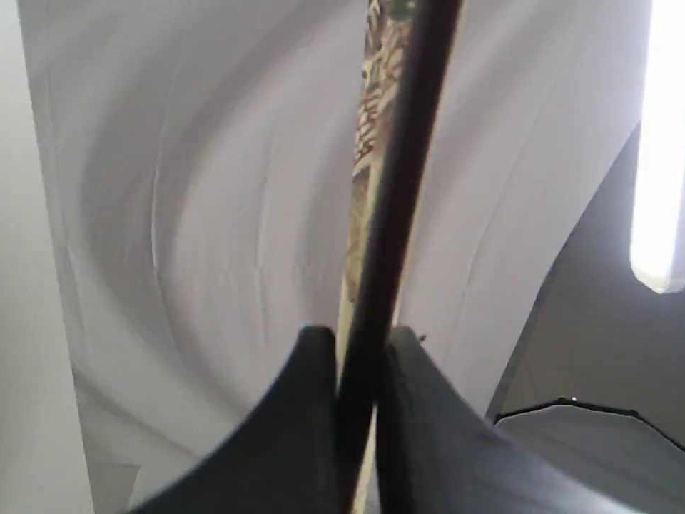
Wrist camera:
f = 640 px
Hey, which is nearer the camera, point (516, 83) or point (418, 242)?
Point (516, 83).

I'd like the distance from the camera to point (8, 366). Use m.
0.45 m.

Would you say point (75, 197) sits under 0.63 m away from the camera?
No.

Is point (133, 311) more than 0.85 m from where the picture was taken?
Yes.

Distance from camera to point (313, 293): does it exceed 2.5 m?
No.

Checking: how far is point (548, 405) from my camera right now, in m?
2.57 m.

